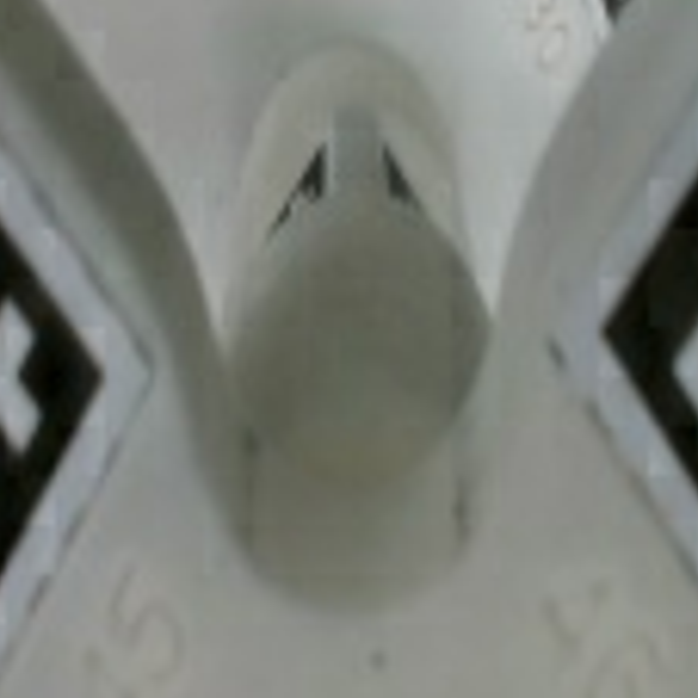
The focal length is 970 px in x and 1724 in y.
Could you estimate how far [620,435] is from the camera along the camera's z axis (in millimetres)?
65

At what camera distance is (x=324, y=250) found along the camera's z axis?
0.129 m

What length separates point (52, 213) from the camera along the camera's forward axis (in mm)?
66

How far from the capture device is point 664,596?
0.072 metres

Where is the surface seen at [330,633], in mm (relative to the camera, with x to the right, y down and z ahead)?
(-1, 12, 76)

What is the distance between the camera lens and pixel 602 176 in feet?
0.205

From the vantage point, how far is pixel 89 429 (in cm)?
6.5

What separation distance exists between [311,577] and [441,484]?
0.43 inches

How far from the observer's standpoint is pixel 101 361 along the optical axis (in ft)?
0.215

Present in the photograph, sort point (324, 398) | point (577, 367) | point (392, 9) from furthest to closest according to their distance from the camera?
point (392, 9)
point (324, 398)
point (577, 367)

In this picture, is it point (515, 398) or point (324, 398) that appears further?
point (324, 398)

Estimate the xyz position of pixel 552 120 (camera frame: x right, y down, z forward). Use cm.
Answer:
(3.8, -2.4, 18.5)

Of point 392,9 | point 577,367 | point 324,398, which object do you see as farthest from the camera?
point 392,9

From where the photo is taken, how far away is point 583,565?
0.241 feet

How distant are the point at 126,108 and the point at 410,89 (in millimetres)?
53

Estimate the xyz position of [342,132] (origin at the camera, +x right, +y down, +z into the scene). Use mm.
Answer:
(-1, -20, 161)

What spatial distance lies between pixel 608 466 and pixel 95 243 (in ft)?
0.117

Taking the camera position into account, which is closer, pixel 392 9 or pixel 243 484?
pixel 243 484

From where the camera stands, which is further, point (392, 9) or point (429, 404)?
point (392, 9)

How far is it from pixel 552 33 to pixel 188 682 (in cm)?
12.9

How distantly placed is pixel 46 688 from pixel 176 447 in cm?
1.3

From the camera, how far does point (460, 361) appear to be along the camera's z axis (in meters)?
0.118
